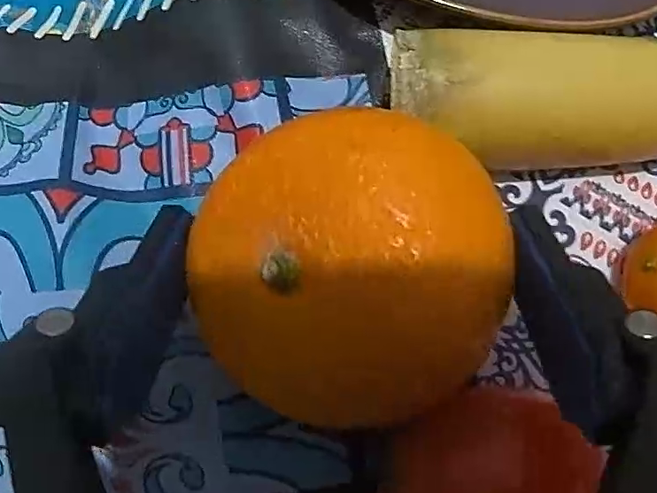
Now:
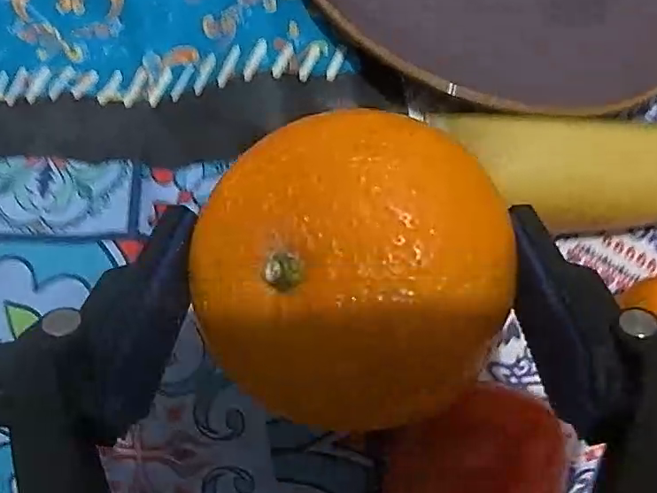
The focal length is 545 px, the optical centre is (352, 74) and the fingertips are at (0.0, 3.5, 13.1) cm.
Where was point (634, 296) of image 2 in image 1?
[654, 241]
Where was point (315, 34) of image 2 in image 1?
out of view
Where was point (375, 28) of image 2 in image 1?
out of view
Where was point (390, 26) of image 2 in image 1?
out of view
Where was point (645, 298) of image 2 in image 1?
out of view
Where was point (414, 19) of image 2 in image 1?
out of view
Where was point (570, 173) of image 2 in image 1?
[573, 97]
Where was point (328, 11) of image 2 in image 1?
out of view
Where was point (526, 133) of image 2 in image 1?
[519, 50]
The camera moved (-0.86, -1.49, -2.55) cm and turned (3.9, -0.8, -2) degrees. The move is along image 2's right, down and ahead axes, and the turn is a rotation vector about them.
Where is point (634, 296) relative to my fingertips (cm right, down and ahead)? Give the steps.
Same point in image 1: (654, 241)
Lens distortion: too large to triangulate
Depth ≈ 14.0 cm
Right of the camera ≈ 8.6 cm
Down from the camera ≈ 6.7 cm
From the fingertips = (right, down, depth) - fingertips = (8.6, 6.7, 14.0) - (0.0, 3.5, 13.1) = (8.6, 3.2, 0.9) cm
Between the fingers? no
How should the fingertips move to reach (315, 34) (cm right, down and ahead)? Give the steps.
Same point in image 1: out of view, so can't triangulate
Depth ≈ 20.1 cm
Right of the camera = (x - centre x) · depth / focal length = (315 - 352) · 20.1 / 545 = -1.4 cm
Down from the camera = (y - centre y) · depth / focal length = (34 - 74) · 20.1 / 545 = -1.5 cm
From the fingertips = (right, down, depth) - fingertips = (-1.4, -1.5, 20.1) - (0.0, 3.5, 13.1) = (-1.4, -5.0, 7.0) cm
Between the fingers? no
